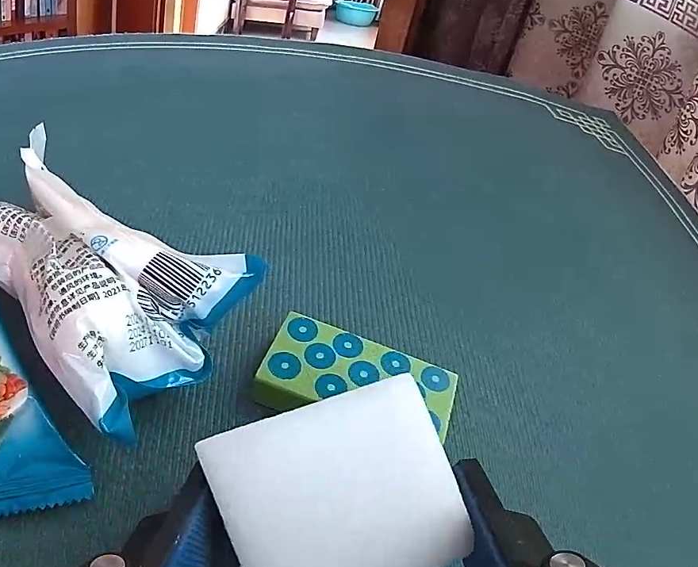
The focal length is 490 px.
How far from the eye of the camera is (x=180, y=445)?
0.436 ft

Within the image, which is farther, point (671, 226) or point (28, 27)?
point (28, 27)

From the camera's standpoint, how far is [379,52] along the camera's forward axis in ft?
1.33

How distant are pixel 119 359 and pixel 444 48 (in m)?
0.93

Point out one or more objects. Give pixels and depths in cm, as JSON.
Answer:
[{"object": "white block", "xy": [335, 499], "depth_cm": 8.9}, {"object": "green dotted brick", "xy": [339, 365], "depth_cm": 14.8}, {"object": "tabletop", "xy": [497, 230], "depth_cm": 24.6}]

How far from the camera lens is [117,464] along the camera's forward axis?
0.406ft

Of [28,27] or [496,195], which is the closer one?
[496,195]

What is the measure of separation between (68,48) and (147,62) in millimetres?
91

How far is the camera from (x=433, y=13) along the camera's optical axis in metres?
0.85

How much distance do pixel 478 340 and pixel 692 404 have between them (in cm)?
12.0

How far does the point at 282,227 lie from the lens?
21.0 cm

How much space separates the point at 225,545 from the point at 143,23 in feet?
4.74

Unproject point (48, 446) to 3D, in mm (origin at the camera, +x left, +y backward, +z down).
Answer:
(81, -109, 42)

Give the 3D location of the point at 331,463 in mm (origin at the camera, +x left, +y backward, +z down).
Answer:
(4, -93, 36)

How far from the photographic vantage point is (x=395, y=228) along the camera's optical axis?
0.744ft

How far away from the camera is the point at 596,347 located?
0.20 m

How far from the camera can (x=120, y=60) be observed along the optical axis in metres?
0.32
